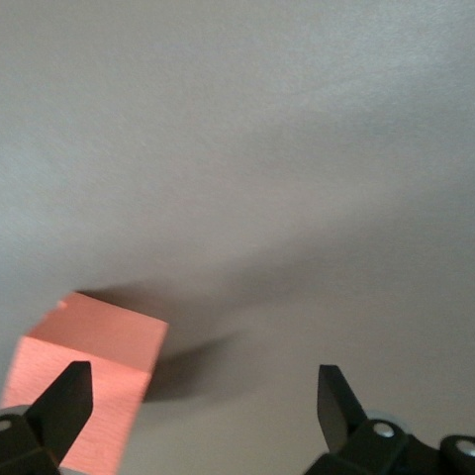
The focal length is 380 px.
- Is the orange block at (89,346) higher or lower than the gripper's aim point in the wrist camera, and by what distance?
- up by 0.5 inches
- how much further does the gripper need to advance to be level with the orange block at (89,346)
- approx. 0.4 inches
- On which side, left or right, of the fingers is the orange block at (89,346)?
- left
